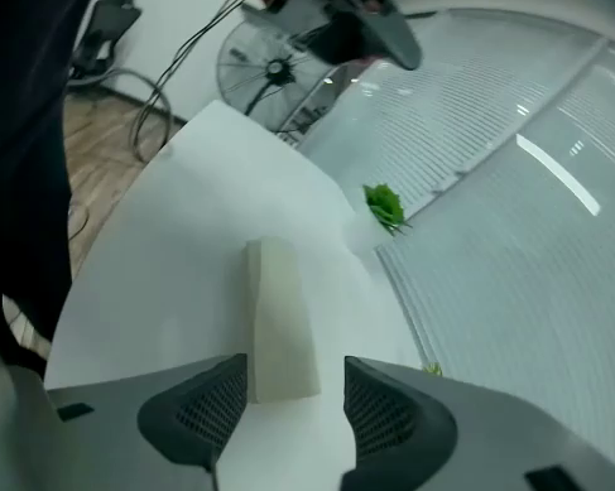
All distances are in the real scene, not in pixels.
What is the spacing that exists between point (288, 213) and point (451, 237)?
17.84 inches

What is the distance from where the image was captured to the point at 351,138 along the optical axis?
96.7 cm

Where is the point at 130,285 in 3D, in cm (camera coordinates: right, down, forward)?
(-13.9, 2.9, 11.4)

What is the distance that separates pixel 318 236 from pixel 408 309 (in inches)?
13.42

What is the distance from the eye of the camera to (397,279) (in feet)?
1.794

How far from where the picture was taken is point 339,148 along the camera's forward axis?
3.350ft

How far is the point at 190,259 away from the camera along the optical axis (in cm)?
16.8

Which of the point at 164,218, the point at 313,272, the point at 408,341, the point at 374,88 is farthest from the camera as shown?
the point at 374,88

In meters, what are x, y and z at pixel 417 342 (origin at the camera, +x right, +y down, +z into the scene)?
(0.293, 0.252, 0.428)

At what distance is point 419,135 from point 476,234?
1.518 ft

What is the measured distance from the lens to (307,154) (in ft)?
4.170

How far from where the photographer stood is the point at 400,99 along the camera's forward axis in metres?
0.784

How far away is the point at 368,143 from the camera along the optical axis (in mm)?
858

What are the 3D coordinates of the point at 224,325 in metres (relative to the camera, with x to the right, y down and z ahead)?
(-0.074, 0.070, 0.153)

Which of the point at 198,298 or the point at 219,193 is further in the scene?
the point at 219,193

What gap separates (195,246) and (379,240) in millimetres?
365

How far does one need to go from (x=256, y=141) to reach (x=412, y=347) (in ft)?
2.314

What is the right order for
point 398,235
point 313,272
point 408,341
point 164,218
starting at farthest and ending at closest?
point 398,235 > point 408,341 > point 313,272 > point 164,218

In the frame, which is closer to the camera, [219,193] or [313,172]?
[219,193]

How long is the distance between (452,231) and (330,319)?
0.459 m

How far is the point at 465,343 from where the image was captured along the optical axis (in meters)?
0.349

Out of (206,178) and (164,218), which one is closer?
(164,218)

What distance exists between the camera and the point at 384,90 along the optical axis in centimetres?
90.1
